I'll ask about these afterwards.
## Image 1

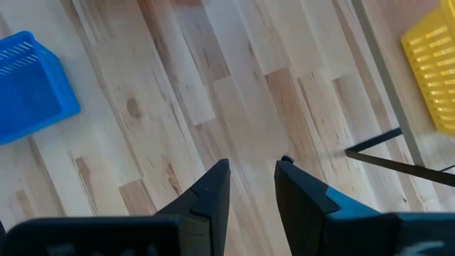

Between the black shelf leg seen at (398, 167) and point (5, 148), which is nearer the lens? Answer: the black shelf leg seen at (398, 167)
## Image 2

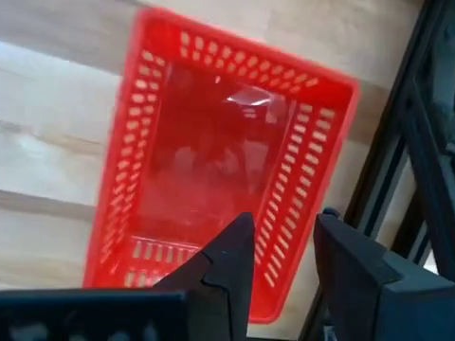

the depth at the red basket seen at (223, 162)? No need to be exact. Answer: 221 millimeters
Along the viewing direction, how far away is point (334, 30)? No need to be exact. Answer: 206 millimeters
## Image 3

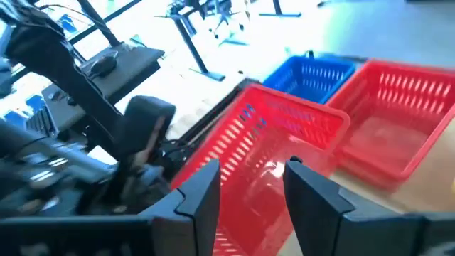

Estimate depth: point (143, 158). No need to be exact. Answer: 190 millimeters
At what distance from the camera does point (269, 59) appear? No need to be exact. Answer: 2545 millimeters
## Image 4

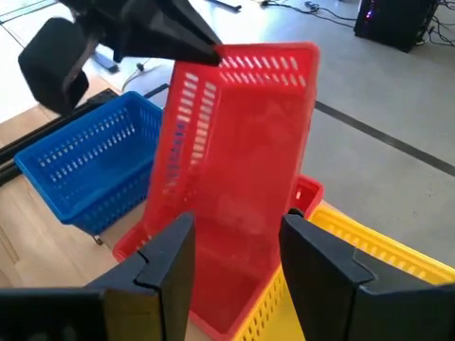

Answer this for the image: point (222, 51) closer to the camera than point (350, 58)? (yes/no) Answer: yes
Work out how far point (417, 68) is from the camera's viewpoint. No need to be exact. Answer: 2232 millimeters
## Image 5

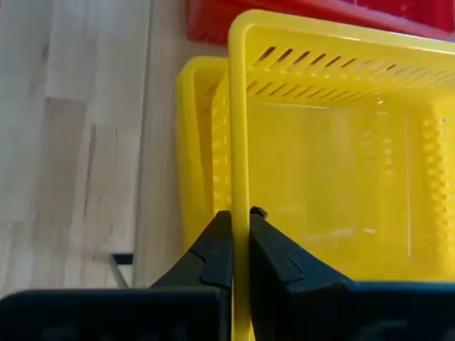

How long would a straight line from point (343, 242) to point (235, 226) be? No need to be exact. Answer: 121 millimeters
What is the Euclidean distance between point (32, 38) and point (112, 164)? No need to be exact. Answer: 137 millimeters
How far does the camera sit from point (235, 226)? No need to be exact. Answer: 91 millimeters
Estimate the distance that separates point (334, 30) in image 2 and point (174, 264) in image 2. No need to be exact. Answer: 198 millimeters
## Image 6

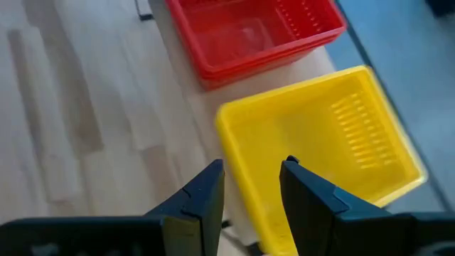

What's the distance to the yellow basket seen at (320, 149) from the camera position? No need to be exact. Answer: 247 millimeters
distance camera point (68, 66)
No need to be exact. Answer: 360 millimeters
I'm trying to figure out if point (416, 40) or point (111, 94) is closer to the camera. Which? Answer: point (111, 94)
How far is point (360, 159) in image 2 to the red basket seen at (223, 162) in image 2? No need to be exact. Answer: 110 millimeters
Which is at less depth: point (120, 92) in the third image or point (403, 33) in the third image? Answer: point (120, 92) in the third image
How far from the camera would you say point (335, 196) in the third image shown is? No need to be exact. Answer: 70 millimeters
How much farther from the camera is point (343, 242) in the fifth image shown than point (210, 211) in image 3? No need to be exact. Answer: 111 millimeters
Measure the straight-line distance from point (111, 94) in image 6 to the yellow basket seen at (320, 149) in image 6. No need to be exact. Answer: 319 millimeters
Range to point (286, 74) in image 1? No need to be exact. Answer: 339 millimeters
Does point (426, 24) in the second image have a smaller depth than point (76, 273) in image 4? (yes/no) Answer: yes
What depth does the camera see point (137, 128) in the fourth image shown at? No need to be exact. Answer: 428 millimeters
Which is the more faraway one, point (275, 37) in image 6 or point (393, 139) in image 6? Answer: point (275, 37) in image 6
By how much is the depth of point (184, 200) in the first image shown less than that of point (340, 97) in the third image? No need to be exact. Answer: 237 millimeters
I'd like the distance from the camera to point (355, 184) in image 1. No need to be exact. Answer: 348 millimeters
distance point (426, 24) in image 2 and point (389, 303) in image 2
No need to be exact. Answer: 227 millimeters
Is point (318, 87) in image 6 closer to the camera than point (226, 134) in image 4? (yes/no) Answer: yes
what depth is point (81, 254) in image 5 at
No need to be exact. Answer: 281 millimeters
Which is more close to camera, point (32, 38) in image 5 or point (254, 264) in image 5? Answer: point (254, 264) in image 5
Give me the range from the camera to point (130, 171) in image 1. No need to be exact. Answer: 342 millimeters
